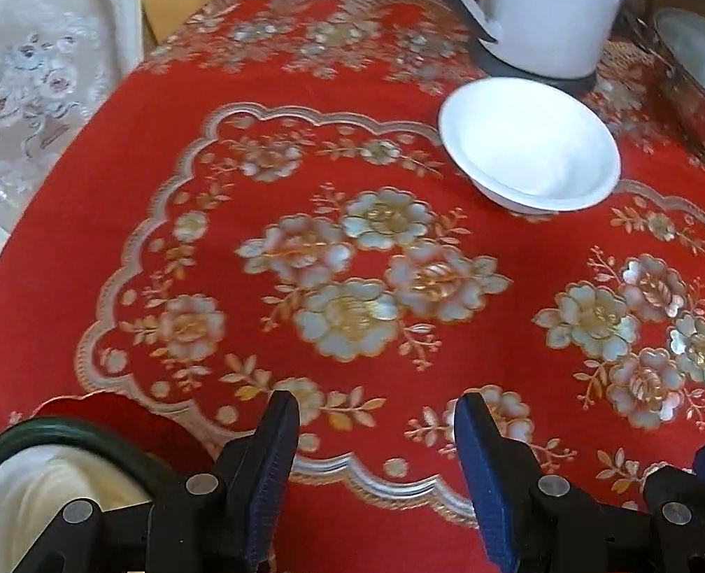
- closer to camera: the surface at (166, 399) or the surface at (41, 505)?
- The surface at (41, 505)
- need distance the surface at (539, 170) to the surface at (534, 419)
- 18.7 centimetres
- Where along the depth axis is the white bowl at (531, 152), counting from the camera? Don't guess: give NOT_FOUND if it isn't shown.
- 30.4 centimetres
